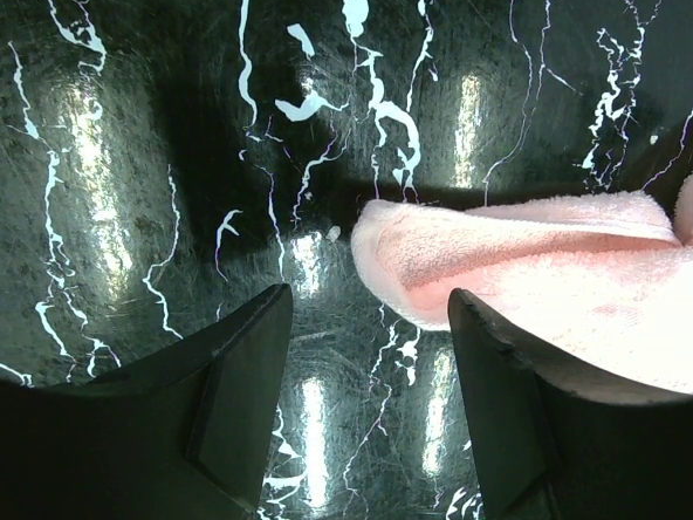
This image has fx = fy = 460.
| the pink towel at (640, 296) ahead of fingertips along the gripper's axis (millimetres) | 31 |
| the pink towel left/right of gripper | right |
